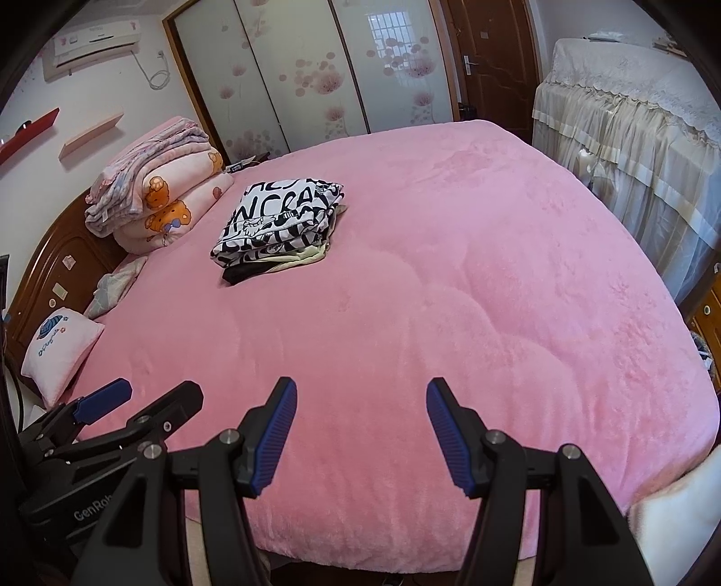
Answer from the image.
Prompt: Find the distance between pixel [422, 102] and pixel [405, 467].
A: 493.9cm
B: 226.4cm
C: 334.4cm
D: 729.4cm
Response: B

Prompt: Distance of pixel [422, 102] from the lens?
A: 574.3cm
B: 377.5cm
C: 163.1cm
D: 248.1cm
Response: C

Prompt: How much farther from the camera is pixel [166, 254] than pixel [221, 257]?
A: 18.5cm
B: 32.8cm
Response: B

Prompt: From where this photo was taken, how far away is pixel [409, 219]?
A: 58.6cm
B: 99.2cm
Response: A

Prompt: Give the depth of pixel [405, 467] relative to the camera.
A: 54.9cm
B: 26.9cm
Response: B

